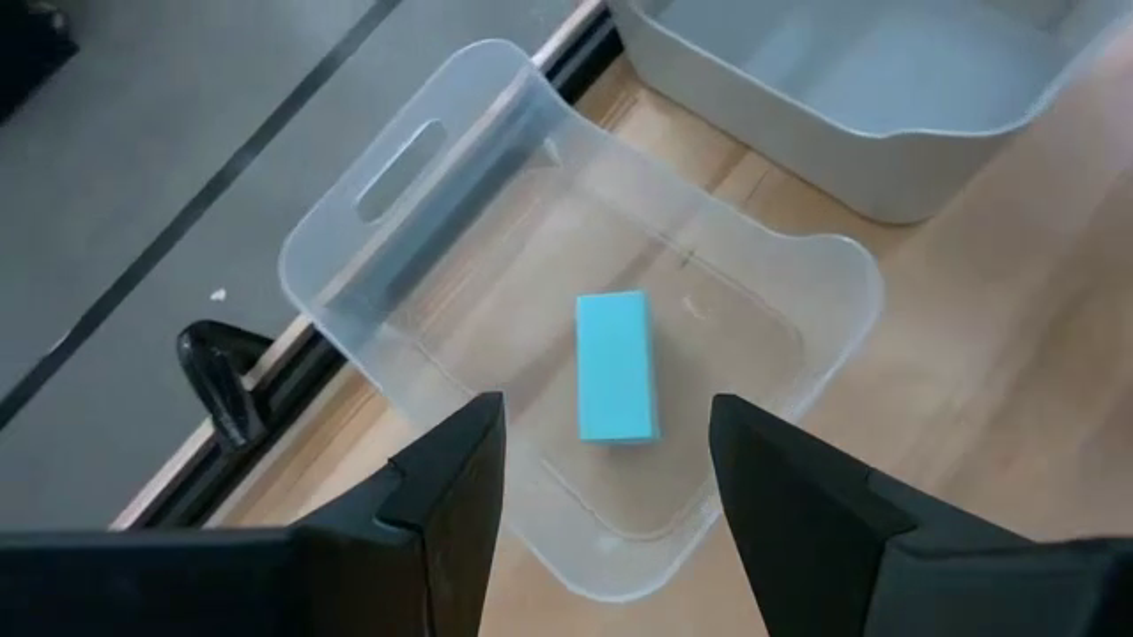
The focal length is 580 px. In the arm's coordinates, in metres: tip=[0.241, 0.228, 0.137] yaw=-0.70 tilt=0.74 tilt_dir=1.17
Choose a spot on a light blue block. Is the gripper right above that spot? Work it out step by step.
Light blue block: pixel (616, 368)
Going straight down, the gripper lands at: (686, 481)
Offset right in the image ≈ -0.021 m
Offset up in the image ≈ 0.041 m
Image right, in the arm's axes = (cos(yaw), sin(yaw)) = (cos(-0.70), sin(-0.70)) = (0.765, -0.644)
Image up, in the arm's axes = (-sin(yaw), cos(yaw)) = (0.644, 0.765)
Move = offset right × image right + offset up × image up = -0.021 × (0.765, -0.644) + 0.041 × (0.644, 0.765) = (0.010, 0.045) m
Goal = tip + move = (0.241, 0.228) + (0.010, 0.045) = (0.251, 0.273) m
Distance to move = √(0.010² + 0.045²) = 0.046 m
Lined up (within 0.02 m)? 0.046 ≥ 0.02, so no
